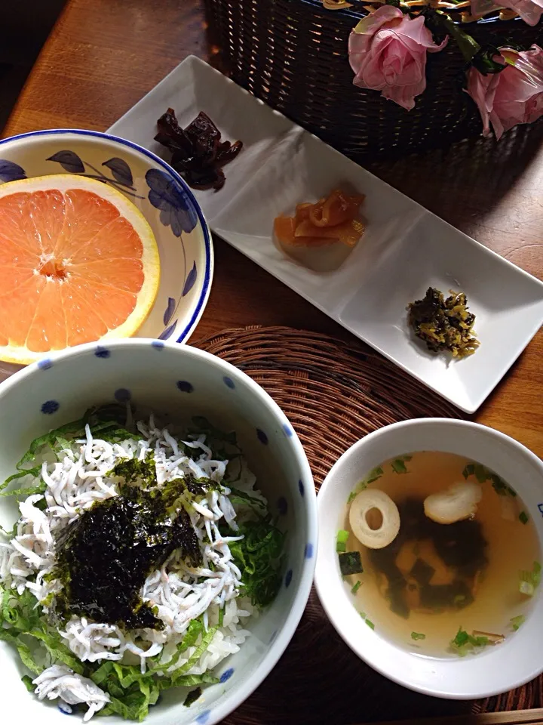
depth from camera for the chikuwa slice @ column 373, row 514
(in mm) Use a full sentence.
The depth of the chikuwa slice @ column 373, row 514 is 462 mm.
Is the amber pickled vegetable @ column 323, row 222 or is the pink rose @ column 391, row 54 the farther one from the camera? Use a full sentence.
Comparing the pink rose @ column 391, row 54 and the amber pickled vegetable @ column 323, row 222, the more distant object is the amber pickled vegetable.
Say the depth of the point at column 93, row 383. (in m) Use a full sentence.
The depth of the point at column 93, row 383 is 0.403 m.
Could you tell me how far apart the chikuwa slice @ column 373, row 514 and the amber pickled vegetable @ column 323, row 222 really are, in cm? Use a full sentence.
The straight-line distance between the chikuwa slice @ column 373, row 514 and the amber pickled vegetable @ column 323, row 222 is 15.2 cm.
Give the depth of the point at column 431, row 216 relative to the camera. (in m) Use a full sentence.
The distance between the lens and the point at column 431, row 216 is 0.511 m.
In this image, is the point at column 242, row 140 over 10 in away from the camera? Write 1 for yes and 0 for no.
1
